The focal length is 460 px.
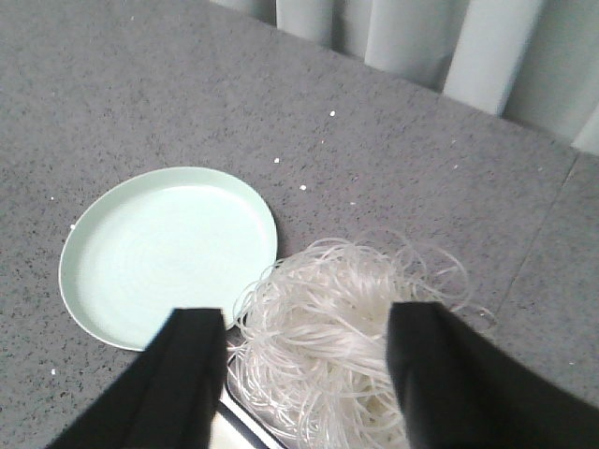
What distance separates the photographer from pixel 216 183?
449 mm

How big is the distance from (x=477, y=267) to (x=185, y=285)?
25.4 cm

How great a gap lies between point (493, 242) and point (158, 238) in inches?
12.02

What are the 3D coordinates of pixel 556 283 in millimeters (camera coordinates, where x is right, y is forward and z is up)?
(221, 396, -60)

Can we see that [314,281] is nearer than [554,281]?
Yes

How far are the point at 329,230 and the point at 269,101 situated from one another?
19.4 centimetres

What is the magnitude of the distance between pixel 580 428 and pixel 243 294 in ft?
1.079

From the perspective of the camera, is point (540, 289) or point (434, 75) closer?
point (540, 289)

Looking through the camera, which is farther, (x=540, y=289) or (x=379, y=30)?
(x=379, y=30)

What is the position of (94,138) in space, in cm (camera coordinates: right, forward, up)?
(-22.0, 50.5, 8.1)

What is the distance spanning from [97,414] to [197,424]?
0.017m

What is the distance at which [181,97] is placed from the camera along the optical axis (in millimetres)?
544

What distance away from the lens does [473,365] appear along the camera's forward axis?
86 millimetres

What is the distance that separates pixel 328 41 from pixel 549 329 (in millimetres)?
438

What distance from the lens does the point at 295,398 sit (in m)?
0.274

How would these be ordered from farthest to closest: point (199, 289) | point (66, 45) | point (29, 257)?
point (66, 45) → point (29, 257) → point (199, 289)

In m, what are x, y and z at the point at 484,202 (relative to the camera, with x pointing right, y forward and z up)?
(0.182, 0.448, 0.011)

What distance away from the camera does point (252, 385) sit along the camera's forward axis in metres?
0.316

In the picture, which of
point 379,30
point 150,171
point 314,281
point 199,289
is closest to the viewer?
point 314,281

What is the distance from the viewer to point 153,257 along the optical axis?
1.349ft

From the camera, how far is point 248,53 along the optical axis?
594 millimetres

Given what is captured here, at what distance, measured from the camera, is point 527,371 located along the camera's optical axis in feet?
0.267

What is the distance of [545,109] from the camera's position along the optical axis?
0.514 meters
